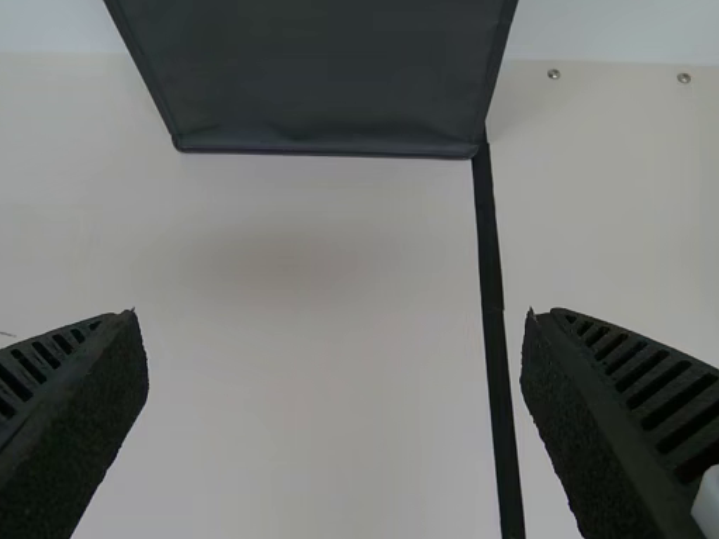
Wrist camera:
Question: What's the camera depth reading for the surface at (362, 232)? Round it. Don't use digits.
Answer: Twenty inches.

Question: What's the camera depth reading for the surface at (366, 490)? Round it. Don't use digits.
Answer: Sixteen inches.

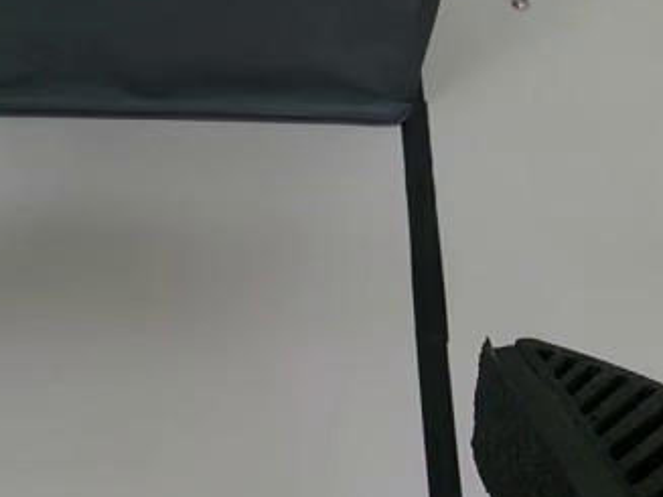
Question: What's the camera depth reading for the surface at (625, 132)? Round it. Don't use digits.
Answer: Twenty-three inches.

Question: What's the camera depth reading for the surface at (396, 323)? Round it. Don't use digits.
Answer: Nineteen inches.

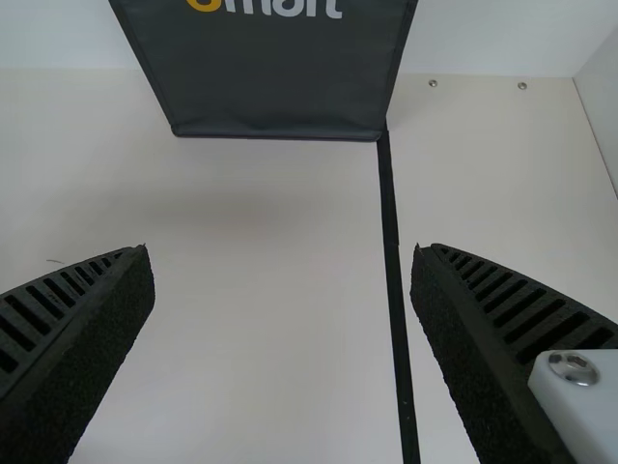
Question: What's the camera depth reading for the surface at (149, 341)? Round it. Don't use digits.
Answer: Sixteen inches.

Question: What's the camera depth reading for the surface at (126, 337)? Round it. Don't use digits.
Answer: Four inches.

